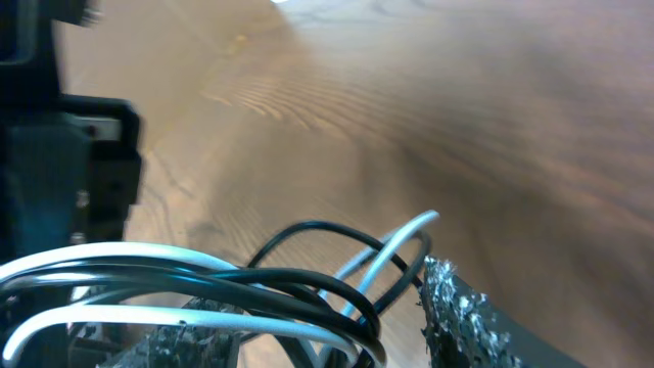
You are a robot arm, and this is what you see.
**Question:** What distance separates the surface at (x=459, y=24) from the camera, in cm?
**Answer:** 38.7 cm.

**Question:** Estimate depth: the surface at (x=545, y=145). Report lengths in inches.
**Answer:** 9.7 in.

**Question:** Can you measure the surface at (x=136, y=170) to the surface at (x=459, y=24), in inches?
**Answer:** 15.2 in.

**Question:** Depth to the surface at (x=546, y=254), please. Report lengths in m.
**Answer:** 0.208 m.

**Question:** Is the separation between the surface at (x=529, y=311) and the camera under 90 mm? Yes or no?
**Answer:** No.

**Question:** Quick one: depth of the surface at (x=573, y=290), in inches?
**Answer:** 7.5 in.

